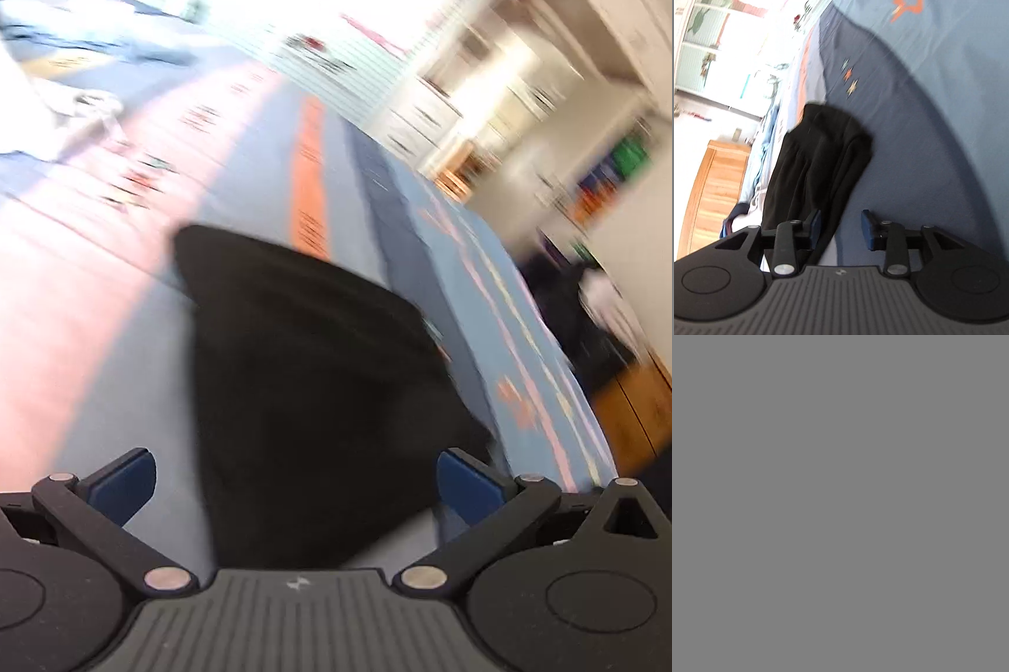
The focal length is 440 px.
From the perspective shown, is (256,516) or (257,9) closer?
(256,516)

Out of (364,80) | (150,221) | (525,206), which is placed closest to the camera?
(150,221)

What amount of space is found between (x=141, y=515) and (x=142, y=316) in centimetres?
12.2

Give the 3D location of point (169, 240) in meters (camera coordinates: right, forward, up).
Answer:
(-0.124, 0.307, 0.073)

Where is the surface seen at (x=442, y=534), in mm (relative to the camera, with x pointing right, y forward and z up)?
(78, 281, -139)

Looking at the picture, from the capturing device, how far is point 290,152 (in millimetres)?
667

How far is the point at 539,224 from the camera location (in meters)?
2.559

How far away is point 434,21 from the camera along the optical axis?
6.059 ft

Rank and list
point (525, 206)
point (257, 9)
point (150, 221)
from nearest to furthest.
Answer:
point (150, 221), point (257, 9), point (525, 206)

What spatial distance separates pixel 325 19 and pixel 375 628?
8.005 feet

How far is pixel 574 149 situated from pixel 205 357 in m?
2.969

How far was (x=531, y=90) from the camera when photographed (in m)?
4.130

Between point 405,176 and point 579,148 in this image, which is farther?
point 579,148

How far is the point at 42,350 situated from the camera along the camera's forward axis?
18.0 cm

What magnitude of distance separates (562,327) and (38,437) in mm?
1785

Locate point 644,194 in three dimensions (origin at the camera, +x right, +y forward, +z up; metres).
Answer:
(1.874, 2.043, 0.850)

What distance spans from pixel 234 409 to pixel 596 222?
9.178 ft

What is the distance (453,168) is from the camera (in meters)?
4.832

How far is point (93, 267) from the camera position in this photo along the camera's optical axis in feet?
0.778

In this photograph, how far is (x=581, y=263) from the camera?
189.4 centimetres

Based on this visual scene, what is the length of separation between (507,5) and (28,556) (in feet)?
9.783

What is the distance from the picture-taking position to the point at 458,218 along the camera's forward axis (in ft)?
4.353

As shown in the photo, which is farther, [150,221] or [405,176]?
[405,176]
